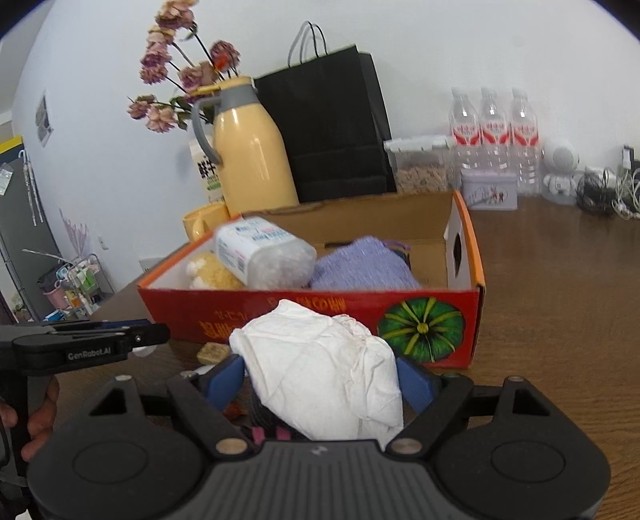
Looking at this photo, is the point at (317, 397) or the point at (199, 249) farther from where the picture was taken? The point at (199, 249).
Looking at this photo, is the crumpled white tissue at (320, 367) or the point at (105, 241) farther from where the picture was taken? The point at (105, 241).
Looking at this photo, is the point at (218, 235) or the point at (542, 405) farther from where the picture was taken? The point at (218, 235).
